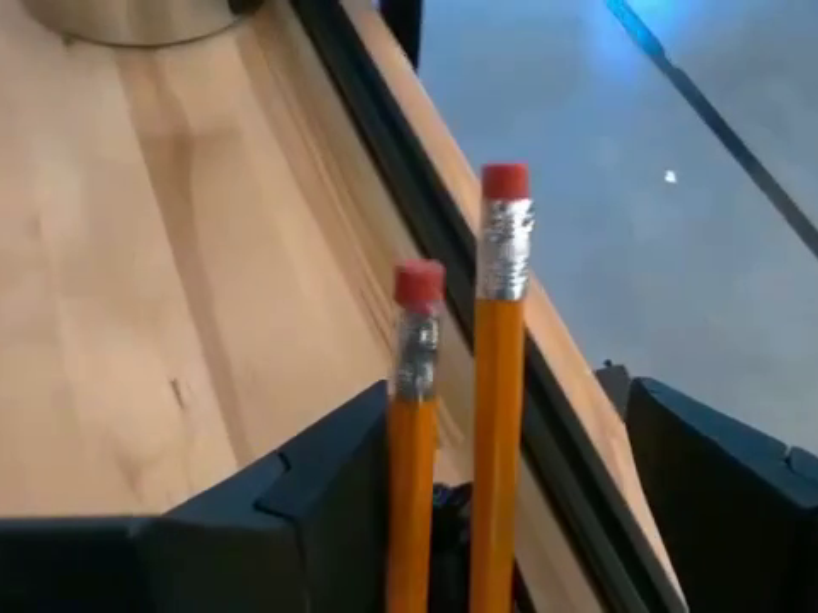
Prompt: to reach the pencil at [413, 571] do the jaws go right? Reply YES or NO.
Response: NO

